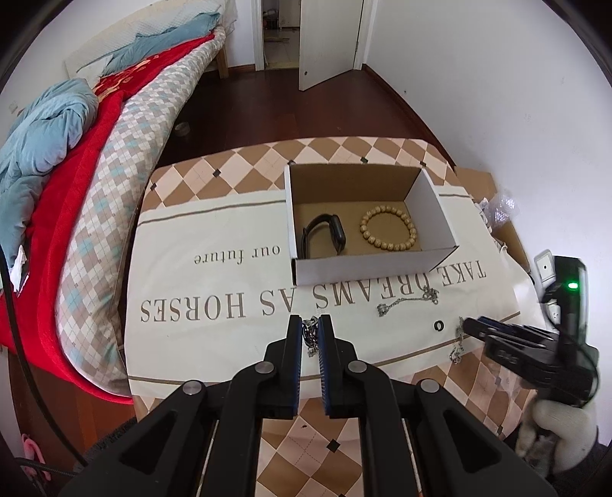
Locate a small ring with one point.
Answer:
(438, 326)

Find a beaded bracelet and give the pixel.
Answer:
[388, 232]

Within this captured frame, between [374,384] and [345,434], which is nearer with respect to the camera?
[374,384]

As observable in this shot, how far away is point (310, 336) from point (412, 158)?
387 millimetres

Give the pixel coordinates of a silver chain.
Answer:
[310,335]

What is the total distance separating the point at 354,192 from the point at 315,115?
3.684 ft

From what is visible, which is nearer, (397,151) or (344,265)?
(344,265)

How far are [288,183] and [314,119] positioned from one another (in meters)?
1.14

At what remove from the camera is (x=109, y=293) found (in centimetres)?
27.7

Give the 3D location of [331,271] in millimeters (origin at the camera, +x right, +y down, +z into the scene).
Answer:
(23, 12, 236)

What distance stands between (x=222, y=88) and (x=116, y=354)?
6.089 ft

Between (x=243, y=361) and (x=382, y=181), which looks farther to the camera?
(x=382, y=181)

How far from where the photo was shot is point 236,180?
0.33 m

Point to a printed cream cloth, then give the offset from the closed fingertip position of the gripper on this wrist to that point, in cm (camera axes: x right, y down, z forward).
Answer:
(230, 306), offset (-8.8, 1.8, 12.1)

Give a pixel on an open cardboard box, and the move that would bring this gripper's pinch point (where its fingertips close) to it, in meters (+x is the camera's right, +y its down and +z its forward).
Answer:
(377, 270), offset (0.075, -0.024, 0.117)

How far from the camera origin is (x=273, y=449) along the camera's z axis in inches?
7.30

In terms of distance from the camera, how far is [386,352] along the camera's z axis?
0.777 ft

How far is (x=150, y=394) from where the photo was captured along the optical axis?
0.20 m

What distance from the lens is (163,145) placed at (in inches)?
18.39

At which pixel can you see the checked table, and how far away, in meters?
[329, 153], 0.364 meters

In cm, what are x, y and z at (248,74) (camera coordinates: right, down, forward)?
(-49.8, -154.5, 146.2)

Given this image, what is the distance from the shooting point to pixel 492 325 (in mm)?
192

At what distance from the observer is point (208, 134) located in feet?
3.49
